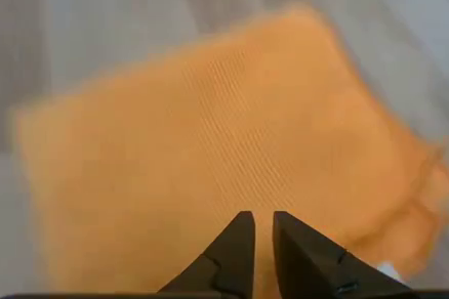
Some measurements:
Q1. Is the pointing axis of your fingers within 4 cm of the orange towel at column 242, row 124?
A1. Yep.

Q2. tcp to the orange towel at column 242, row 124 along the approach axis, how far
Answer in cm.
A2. 5.8 cm.

